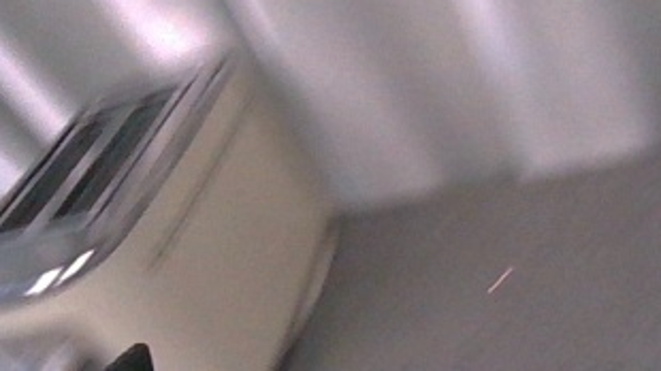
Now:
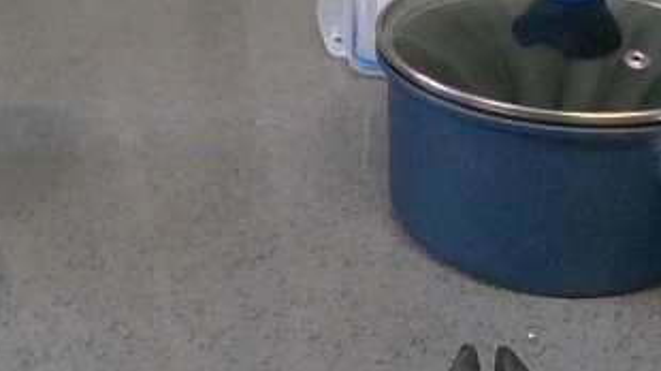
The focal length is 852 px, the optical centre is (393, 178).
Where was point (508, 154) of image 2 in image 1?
out of view
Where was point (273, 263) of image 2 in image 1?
out of view
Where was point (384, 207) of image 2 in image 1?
out of view
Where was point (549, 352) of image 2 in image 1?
out of view
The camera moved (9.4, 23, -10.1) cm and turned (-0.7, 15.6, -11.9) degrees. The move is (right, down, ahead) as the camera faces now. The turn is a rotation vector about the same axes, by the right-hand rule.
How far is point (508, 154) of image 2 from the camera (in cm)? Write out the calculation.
Same point in image 1: out of view, so can't triangulate
Depth by eye: about 32.0 cm
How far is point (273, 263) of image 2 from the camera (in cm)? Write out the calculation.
Same point in image 1: out of view, so can't triangulate
Depth by eye: about 37.6 cm
